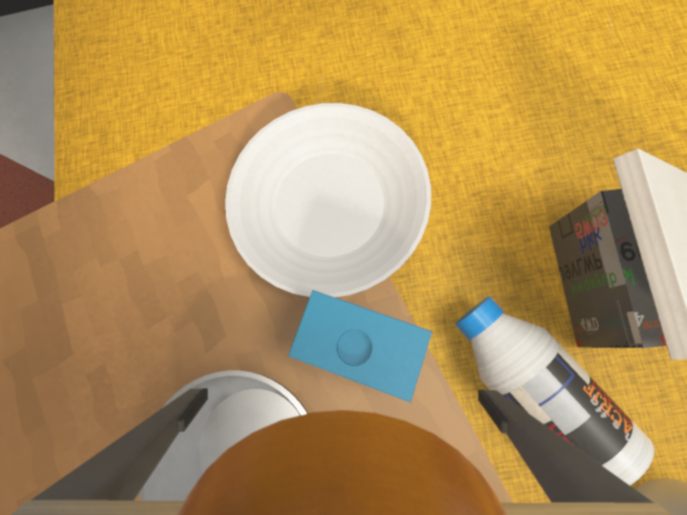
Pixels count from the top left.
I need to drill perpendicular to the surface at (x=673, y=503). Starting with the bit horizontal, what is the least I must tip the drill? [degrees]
0°

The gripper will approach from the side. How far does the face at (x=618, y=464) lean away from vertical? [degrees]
82°

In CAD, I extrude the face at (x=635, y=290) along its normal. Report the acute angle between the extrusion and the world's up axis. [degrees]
0°

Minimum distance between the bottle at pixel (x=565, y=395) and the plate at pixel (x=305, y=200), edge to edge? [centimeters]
5 cm

